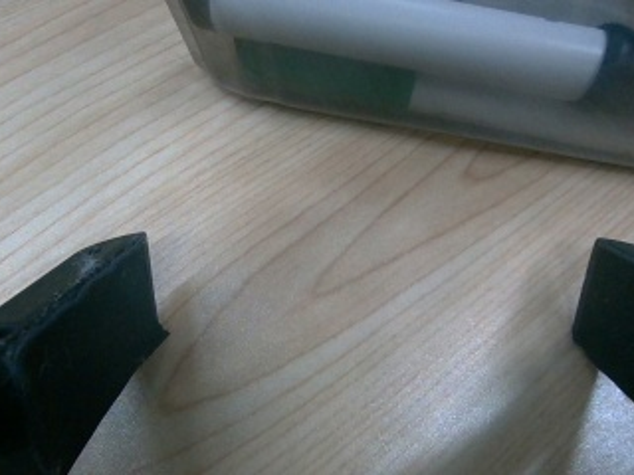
Operator: i need the depth for the container wall @ x=460, y=127
Robot: 4 in
Operator: i need the depth for the point at x=284, y=117
Robot: 5 in
Operator: i need the depth for the point at x=242, y=256
Robot: 4 in
